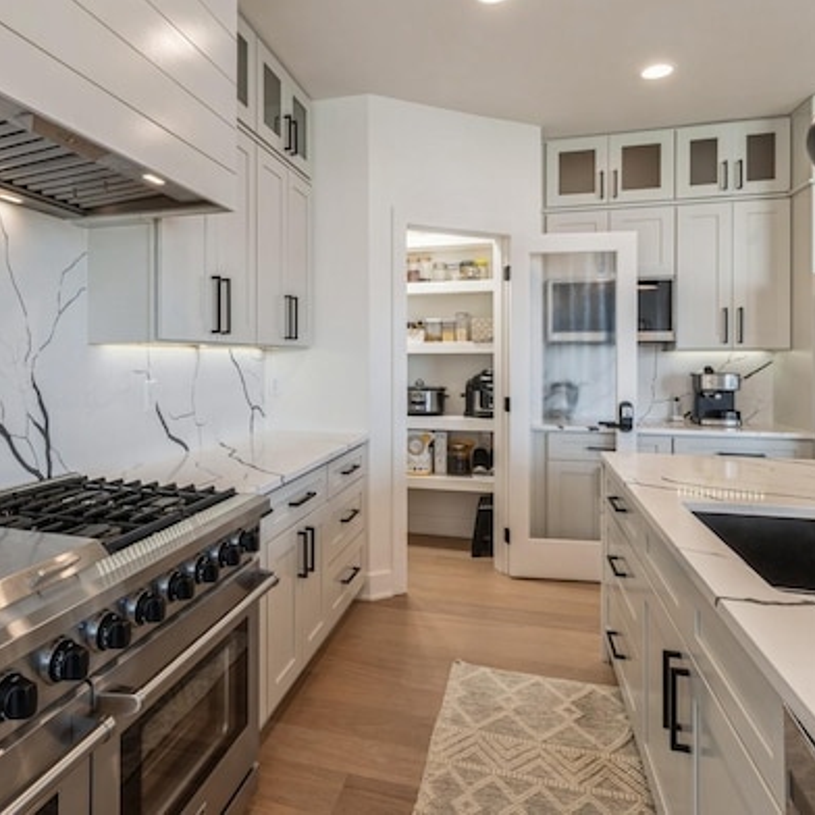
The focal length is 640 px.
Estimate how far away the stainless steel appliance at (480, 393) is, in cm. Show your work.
Opposite edges: (483, 369), (483, 418)
True size ≈ 35.1 cm
Apparent size = 418 − 369 = 49 px
Depth = focal length × true size / apparent size = 640 × 35.1 / 49 = 458.4 cm
